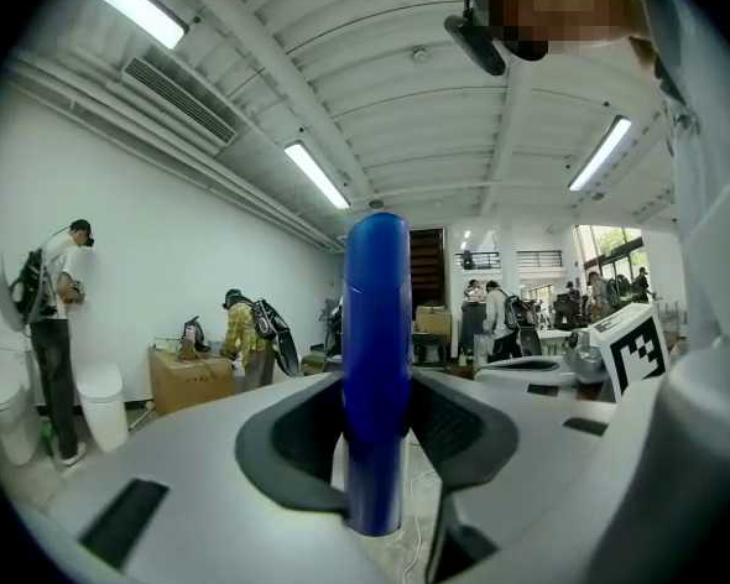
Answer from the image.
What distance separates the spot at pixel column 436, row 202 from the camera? 2.68 m
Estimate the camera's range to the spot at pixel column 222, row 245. 2.03 m
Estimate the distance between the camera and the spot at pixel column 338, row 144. 1.56 m
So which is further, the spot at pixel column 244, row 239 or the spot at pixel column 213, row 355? The spot at pixel column 244, row 239
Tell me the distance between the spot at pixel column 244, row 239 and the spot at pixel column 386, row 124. 2.30 m
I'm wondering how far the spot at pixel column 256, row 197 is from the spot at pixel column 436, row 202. 2.64 m
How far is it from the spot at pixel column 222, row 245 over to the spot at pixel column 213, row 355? 1.36 m
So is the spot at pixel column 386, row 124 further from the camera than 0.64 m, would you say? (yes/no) Yes
